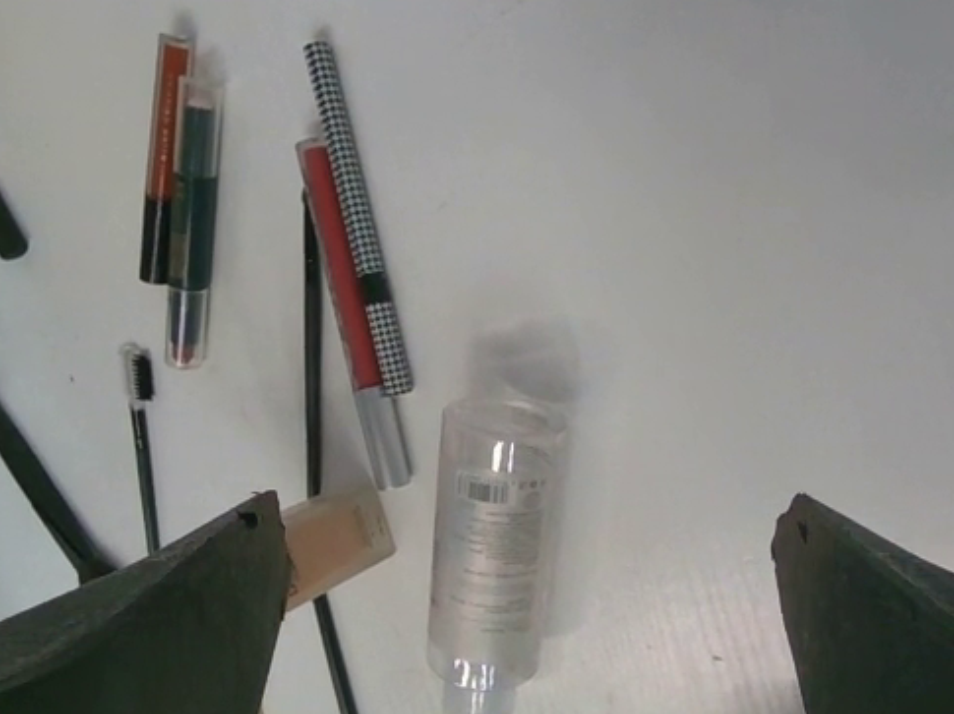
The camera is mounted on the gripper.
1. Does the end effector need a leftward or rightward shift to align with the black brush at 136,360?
left
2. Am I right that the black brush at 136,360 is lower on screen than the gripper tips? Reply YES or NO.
NO
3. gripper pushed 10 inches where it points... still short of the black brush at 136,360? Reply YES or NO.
NO
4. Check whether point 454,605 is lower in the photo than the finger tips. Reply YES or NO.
YES
